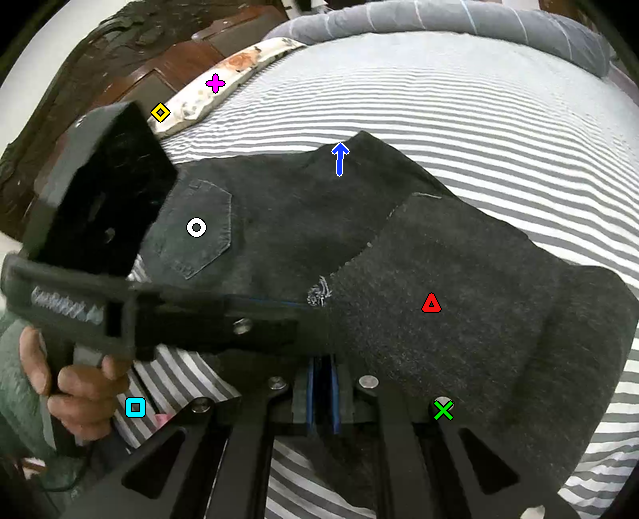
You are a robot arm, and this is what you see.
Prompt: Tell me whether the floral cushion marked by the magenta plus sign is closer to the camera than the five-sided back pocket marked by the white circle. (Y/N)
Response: N

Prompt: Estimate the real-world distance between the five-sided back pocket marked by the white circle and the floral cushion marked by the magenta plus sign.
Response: about 56.9 cm

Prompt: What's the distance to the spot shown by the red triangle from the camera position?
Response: about 13.5 cm

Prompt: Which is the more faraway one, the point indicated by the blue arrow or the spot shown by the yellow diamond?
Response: the spot shown by the yellow diamond

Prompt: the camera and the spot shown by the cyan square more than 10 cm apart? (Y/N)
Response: Y

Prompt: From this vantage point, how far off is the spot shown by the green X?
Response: about 6.3 cm

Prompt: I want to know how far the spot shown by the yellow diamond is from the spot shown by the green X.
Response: about 91.5 cm

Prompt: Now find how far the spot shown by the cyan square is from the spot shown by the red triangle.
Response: about 26.4 cm

